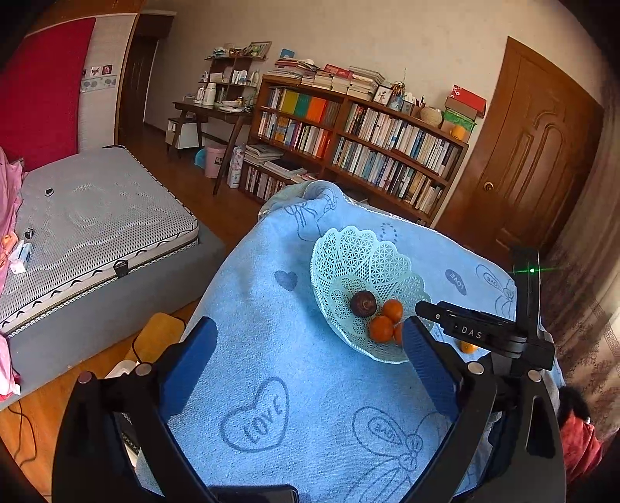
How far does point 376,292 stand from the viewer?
390mm

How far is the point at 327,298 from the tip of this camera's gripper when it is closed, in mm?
215

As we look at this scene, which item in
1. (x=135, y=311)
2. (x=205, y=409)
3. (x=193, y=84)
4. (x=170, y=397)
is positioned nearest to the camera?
(x=170, y=397)

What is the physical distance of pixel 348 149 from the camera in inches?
59.76

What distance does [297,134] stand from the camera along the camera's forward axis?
169.9cm

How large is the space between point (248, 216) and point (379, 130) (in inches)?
47.62

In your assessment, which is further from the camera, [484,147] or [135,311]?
[484,147]

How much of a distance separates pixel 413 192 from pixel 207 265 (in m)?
1.261

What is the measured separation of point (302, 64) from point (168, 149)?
2.254m

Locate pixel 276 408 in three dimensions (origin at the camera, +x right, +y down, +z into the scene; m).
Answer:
(-0.029, 0.142, 0.185)

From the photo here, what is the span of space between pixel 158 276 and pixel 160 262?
0.194 feet

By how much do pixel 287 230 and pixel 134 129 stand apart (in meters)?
4.939

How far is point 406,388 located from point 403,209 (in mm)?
1389

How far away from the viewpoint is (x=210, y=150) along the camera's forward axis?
2192 millimetres

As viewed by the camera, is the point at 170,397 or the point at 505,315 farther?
the point at 505,315

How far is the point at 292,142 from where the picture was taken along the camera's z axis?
1.752 m

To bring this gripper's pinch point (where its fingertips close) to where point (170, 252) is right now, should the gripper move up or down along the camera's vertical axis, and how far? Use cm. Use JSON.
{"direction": "up", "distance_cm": 3.9}

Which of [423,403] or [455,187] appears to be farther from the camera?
[455,187]

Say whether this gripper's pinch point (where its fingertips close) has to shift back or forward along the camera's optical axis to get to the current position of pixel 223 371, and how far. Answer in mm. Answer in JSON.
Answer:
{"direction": "forward", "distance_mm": 57}

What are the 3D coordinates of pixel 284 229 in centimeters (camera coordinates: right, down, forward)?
(-3.5, -3.7, 36.3)

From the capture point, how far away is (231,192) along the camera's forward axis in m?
2.148

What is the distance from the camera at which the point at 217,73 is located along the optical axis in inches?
79.72

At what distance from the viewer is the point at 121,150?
4.718 ft

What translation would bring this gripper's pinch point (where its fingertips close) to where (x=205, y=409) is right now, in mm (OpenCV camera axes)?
(-85, 95, 24)

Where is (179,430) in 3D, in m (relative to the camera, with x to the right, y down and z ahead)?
(-0.103, 0.143, 0.132)

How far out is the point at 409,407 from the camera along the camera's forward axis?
24.0 cm

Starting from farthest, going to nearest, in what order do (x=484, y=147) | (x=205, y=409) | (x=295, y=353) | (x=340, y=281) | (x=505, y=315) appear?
1. (x=484, y=147)
2. (x=505, y=315)
3. (x=340, y=281)
4. (x=295, y=353)
5. (x=205, y=409)
